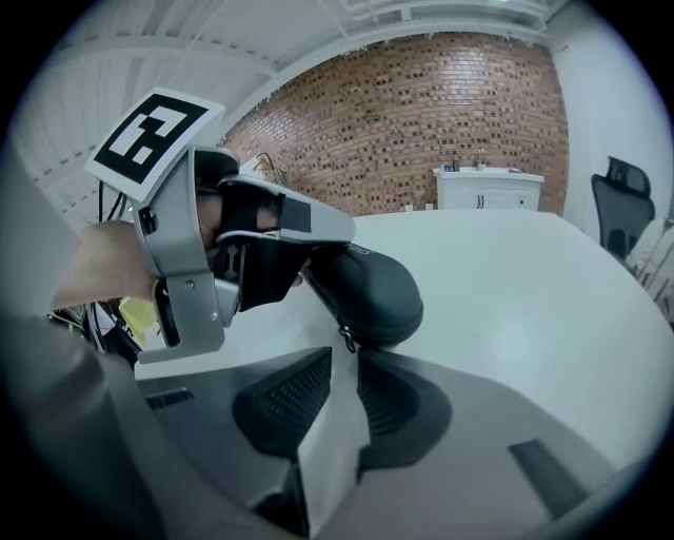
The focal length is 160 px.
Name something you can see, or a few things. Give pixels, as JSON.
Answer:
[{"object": "black oval zip-up glasses case", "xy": [369, 291]}]

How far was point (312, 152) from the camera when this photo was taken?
1794 mm

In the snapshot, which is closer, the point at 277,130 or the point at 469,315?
the point at 469,315

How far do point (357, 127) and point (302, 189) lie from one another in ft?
3.668

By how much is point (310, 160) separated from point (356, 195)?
0.793m

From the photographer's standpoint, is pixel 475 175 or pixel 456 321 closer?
pixel 456 321

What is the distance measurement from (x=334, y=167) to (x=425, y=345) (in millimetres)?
2188

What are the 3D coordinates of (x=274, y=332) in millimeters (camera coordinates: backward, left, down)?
(-189, 85, 81)

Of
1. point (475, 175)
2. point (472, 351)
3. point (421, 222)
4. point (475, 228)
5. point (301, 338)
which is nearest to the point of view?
point (472, 351)

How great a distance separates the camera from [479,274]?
155mm

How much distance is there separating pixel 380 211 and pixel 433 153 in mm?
916

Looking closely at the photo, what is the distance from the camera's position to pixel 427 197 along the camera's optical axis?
5.333 ft

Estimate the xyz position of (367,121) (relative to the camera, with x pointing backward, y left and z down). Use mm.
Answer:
(-1378, -296, -1640)

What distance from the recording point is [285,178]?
1791 mm

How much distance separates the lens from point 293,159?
193.6 centimetres

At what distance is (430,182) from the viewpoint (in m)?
1.520

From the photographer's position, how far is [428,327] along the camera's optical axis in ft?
0.425

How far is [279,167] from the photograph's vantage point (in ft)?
6.765
